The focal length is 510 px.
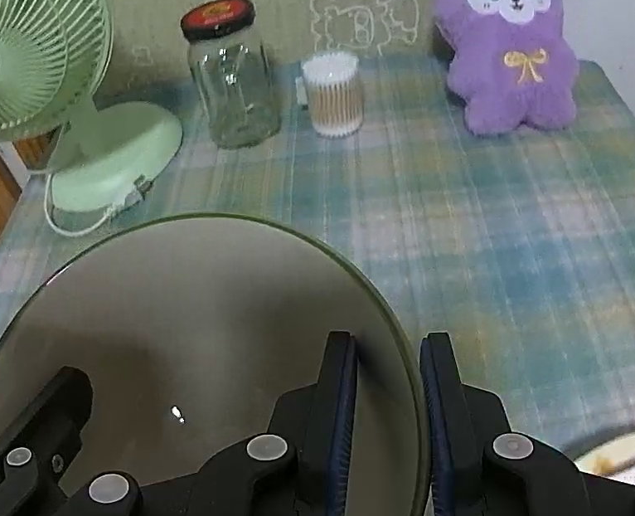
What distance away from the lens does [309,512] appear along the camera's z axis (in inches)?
2.83

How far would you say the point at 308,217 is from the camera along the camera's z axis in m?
0.438

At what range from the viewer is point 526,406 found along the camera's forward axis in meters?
0.302

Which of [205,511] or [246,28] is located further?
[246,28]

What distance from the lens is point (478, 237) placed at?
1.298 feet

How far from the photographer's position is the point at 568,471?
0.225 ft

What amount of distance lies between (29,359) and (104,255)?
0.130 feet

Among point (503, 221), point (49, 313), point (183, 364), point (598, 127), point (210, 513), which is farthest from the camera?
point (598, 127)

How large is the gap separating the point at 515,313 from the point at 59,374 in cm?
30.2

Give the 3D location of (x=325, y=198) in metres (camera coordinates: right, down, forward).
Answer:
(0.007, -0.052, 0.450)

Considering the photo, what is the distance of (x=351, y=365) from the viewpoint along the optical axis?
10.7 centimetres

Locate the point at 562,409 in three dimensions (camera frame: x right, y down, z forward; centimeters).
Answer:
(15.5, 10.2, 29.5)

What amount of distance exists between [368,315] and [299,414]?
1.19 inches

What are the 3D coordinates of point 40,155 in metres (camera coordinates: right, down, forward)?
(-0.396, -0.134, 0.637)

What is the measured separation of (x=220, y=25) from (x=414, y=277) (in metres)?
0.273

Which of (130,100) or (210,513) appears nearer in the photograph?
(210,513)

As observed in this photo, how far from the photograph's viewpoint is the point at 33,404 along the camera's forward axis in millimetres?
125

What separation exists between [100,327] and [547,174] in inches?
15.90

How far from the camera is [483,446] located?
3.08 inches

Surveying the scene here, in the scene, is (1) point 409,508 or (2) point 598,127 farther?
(2) point 598,127

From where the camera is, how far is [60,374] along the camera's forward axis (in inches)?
5.49

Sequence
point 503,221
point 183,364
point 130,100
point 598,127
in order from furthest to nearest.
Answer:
point 130,100, point 598,127, point 503,221, point 183,364

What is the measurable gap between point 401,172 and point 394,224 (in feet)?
0.211
